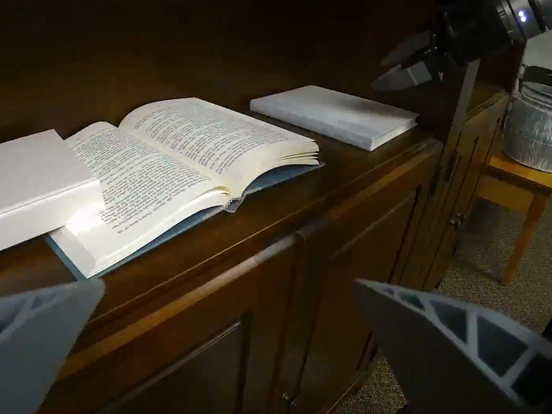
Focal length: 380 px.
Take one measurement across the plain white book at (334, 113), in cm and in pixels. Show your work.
Physical size ≈ 23.9 cm
Opposite edges: (273, 94), (400, 134)
Apparent size = √((400 - 273)² + (134 - 94)²) = 133 px
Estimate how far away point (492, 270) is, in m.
1.450
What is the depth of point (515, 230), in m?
1.704
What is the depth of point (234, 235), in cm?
36.2
